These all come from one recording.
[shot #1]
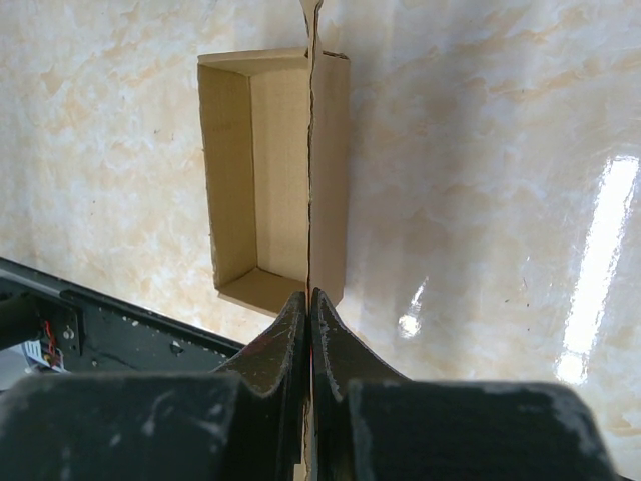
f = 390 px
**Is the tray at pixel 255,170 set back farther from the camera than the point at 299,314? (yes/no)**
yes

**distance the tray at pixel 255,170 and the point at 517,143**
approximately 20.5 centimetres

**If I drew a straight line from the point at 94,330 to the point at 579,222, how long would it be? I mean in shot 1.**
approximately 53.1 centimetres

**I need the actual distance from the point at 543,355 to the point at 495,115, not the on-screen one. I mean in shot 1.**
approximately 16.7 centimetres

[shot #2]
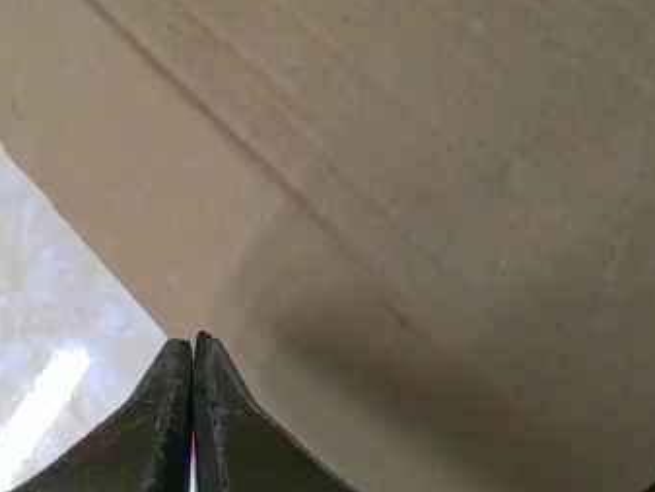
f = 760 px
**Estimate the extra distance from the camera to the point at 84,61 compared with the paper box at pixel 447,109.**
approximately 3.1 centimetres

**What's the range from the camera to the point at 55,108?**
approximately 16.8 centimetres

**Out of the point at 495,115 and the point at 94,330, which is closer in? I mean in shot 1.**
the point at 495,115

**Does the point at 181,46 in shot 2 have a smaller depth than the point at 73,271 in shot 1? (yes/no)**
yes

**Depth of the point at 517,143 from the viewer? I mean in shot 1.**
approximately 25.2 centimetres

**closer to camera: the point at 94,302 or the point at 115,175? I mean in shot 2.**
the point at 115,175

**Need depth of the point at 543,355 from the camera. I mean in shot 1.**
approximately 27.0 centimetres

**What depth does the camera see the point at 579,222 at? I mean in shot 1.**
approximately 24.5 centimetres

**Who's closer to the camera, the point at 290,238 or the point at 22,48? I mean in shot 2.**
the point at 290,238

